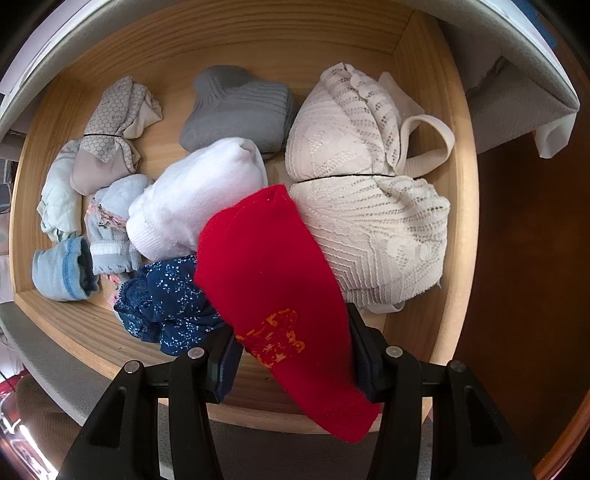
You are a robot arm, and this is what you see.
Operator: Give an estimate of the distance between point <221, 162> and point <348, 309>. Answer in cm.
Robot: That's roughly 9.6 centimetres.
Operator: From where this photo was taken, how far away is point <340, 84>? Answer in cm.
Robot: 9.9 centimetres or so.
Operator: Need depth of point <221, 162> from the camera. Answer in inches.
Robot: 4.2 inches from the camera.
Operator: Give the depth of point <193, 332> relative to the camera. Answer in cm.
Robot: 12.7 centimetres.
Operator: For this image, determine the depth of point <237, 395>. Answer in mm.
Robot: 110 millimetres or so.
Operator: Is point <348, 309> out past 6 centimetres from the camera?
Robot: Yes.
